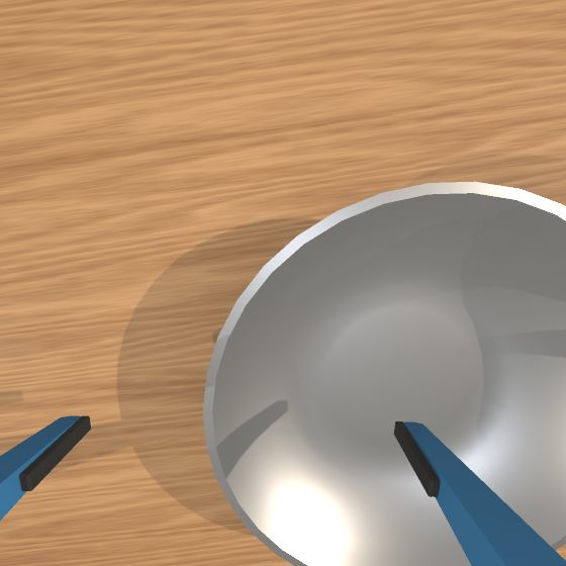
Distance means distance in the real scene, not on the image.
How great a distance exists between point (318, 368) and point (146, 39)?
0.436 ft

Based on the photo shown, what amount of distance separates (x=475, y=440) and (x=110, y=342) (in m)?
0.159

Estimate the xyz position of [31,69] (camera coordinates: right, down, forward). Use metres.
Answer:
(-0.086, -0.073, 0.092)

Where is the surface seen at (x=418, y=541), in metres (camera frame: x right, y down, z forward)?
(0.055, 0.104, 0.108)

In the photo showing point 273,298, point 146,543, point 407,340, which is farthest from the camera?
point 146,543

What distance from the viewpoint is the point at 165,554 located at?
13.1cm

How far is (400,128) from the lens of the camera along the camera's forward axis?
9.7 cm

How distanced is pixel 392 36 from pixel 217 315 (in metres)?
0.117

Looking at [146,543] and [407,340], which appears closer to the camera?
[407,340]

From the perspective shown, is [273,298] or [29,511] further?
[29,511]

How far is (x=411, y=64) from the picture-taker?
0.093m

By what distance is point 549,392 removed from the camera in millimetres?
104

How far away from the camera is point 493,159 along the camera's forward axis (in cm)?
9.9

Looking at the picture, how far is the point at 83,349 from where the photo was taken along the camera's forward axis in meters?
0.111

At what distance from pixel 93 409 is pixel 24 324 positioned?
0.147 feet

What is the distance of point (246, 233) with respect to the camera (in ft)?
0.338

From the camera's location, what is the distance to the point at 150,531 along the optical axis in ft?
0.421
